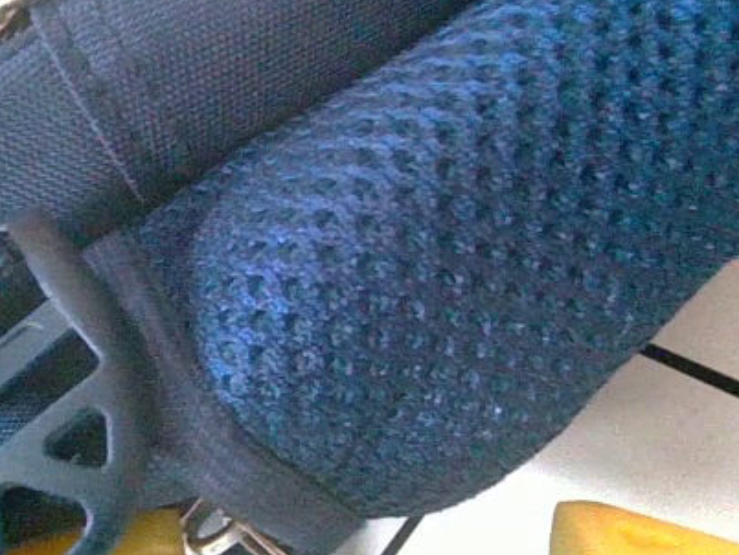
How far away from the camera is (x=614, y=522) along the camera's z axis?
83 mm

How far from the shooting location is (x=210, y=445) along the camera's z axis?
72 mm

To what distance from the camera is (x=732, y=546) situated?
0.251 ft

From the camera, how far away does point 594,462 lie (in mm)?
178

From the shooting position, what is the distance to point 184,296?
0.249ft

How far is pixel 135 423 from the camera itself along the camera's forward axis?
66 millimetres

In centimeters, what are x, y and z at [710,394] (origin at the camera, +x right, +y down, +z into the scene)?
(8.0, 2.7, 17.2)

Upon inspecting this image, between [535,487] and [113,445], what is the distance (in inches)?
5.47

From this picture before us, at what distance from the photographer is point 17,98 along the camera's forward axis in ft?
0.256

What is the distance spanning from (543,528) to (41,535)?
0.136 m

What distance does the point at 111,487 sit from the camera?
0.063 m

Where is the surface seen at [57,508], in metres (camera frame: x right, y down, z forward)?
(-0.028, 0.021, 0.065)

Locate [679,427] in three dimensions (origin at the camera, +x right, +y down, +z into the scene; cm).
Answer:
(7.3, 3.5, 17.2)

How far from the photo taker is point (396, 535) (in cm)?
19.5
